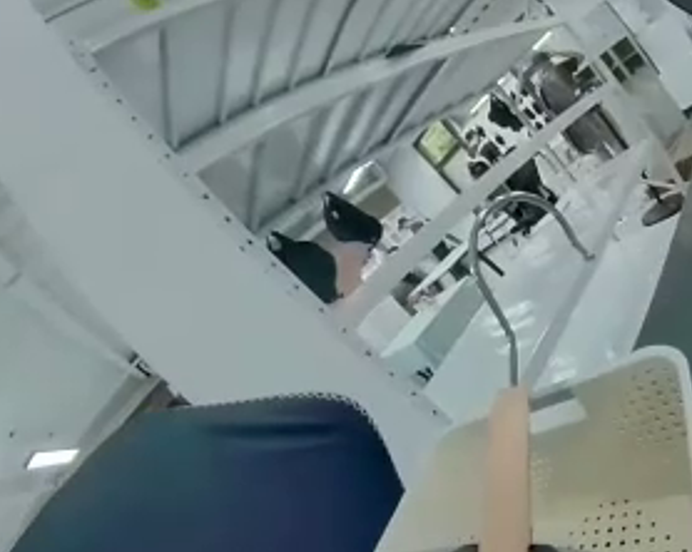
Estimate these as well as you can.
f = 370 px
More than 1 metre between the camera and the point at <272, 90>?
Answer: yep
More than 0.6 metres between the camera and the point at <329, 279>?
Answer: yep
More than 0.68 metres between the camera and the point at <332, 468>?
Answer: nope
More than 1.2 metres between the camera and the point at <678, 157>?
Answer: yep
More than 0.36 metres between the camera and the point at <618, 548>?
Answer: nope
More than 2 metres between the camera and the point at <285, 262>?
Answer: nope
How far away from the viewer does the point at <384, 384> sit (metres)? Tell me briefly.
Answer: The point at <384, 384> is at a depth of 0.64 metres.
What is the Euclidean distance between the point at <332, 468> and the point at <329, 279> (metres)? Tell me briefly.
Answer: Taking depth into account, the point at <332, 468> and the point at <329, 279> are 1.03 metres apart.
